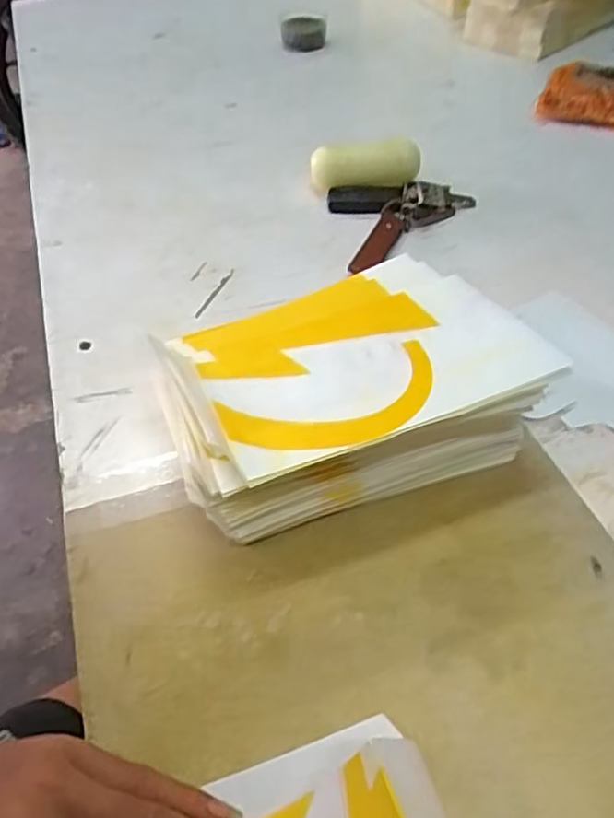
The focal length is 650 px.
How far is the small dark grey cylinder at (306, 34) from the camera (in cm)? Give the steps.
Opposite edges: (280, 33), (326, 33)
Actual size ≈ 5.6 cm
Size in the image = 326 − 280 = 46 px
Depth = focal length × actual size / size in the image = 650 × 5.6 / 46 = 79.1 cm
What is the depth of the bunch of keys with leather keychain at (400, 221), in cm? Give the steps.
Opposite edges: (327, 198), (475, 205)
Actual size ≈ 12.8 cm
Size in the image = √((475 − 327)² + (205 − 198)²) = 148 px
Depth = focal length × actual size / size in the image = 650 × 12.8 / 148 = 56.2 cm
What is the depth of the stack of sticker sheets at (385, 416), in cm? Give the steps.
Opposite edges: (181, 475), (563, 355)
Actual size ≈ 23.7 cm
Size in the image = √((563 − 181)² + (475 − 355)²) = 400 px
Depth = focal length × actual size / size in the image = 650 × 23.7 / 400 = 38.5 cm
